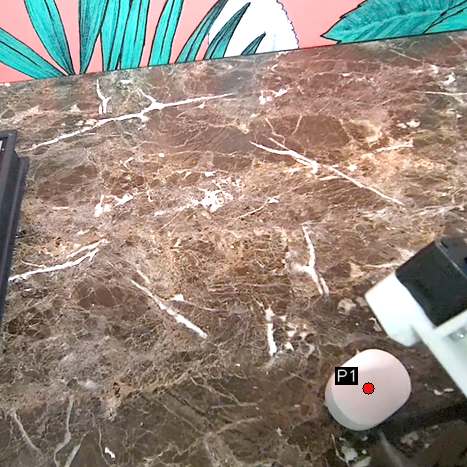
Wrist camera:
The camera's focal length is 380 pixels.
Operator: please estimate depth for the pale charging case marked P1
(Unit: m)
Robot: 0.263 m.
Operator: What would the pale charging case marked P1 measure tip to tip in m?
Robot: 0.062 m.
